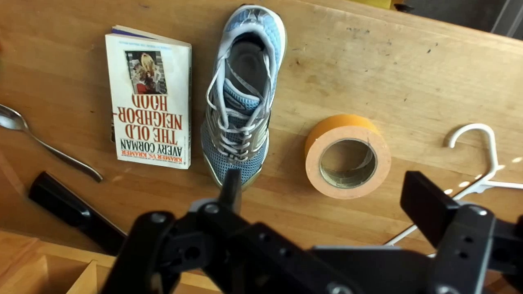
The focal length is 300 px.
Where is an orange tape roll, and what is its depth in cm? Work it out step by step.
Location: (349, 184)
Edge pixels: (338, 114), (355, 197)
Span in pixels = sqrt((355 - 338)**2 + (197 - 114)**2) = 85 px
Actual span ~ 12.3 cm
Distance = focal length * actual span / span in pixels = 300 * 12.3 / 85 = 43.4 cm
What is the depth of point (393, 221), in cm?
51.3
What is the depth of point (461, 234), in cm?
9.3
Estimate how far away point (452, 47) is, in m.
0.390
